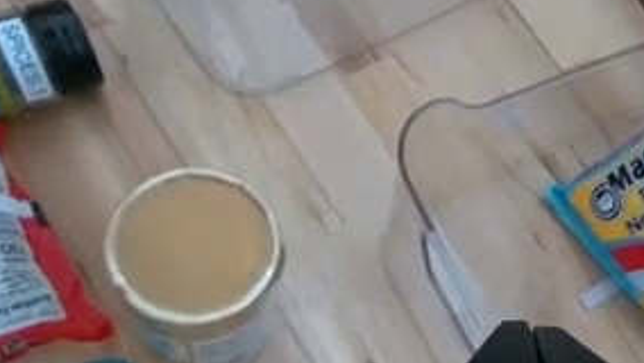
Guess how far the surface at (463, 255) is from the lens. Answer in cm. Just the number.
39.6
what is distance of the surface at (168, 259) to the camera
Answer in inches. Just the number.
10.4
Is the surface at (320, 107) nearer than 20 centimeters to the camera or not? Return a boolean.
False
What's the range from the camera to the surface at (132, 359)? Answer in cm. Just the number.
35.7
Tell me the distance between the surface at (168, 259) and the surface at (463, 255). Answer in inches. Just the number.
7.3
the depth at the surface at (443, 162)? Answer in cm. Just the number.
41.9
